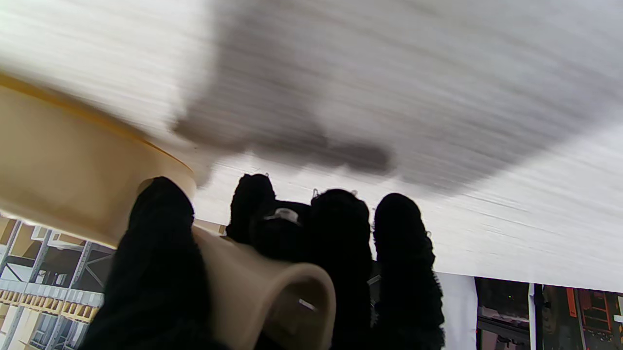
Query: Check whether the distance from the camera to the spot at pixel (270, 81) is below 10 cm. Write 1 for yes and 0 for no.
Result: 1
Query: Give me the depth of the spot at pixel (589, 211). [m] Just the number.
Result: 0.106
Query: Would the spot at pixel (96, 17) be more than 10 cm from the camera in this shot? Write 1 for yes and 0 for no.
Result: 0
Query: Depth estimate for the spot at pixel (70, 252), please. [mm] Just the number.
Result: 657
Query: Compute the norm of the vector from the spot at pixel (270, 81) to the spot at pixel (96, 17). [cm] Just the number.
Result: 4.4
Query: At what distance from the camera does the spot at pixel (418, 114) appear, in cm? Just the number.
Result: 7.1
